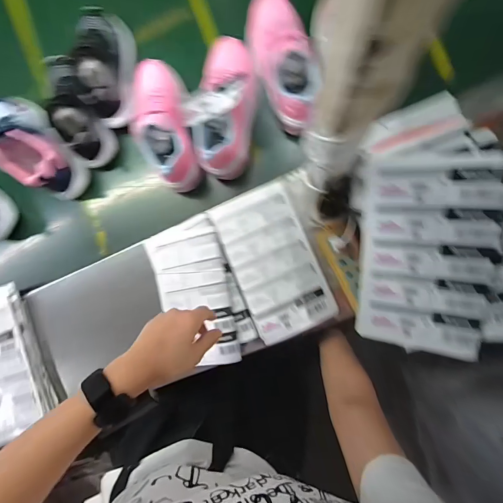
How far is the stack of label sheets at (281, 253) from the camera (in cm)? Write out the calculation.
Opposite edges: (243, 194), (302, 332)
True size parallel to the image plane ≈ 25.6 cm
Size in the image = sqrt((302 - 243)^2 + (332 - 194)^2) = 150 px
Focal length ≈ 310 px
Depth = focal length * true size / size in the image = 310 * 25.6 / 150 = 52.9 cm
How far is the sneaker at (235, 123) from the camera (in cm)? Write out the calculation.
Opposite edges: (234, 37), (215, 178)
True size parallel to the image plane ≈ 24.4 cm
Size in the image = sqrt((234 - 215)^2 + (178 - 37)^2) = 142 px
Depth = focal length * true size / size in the image = 310 * 24.4 / 142 = 53.3 cm
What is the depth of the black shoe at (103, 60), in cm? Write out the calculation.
Opposite edges: (119, 17), (108, 126)
True size parallel to the image plane ≈ 20.3 cm
Size in the image = sqrt((119 - 108)^2 + (126 - 17)^2) = 110 px
Depth = focal length * true size / size in the image = 310 * 20.3 / 110 = 57.2 cm
